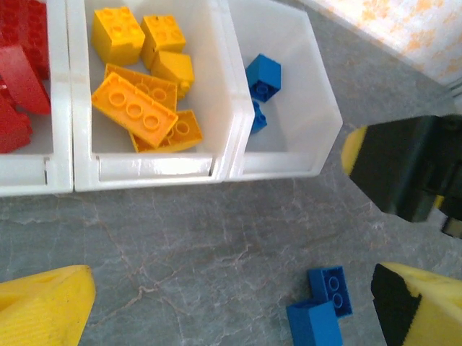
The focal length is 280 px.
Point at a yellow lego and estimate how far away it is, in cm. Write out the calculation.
Pixel: (137, 108)
Edge pixels: (99, 86), (168, 132)
Size in pixels = √((168 - 99)² + (132 - 86)²) = 83 px
Physical size ≈ 6.4 cm
Distance = focal length × physical size / size in pixels = 280 × 6.4 / 83 = 21.6 cm
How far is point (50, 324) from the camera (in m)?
0.075
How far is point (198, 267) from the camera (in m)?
0.250
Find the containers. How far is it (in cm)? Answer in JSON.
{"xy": [229, 122], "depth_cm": 22.5}
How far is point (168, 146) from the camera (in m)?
0.246
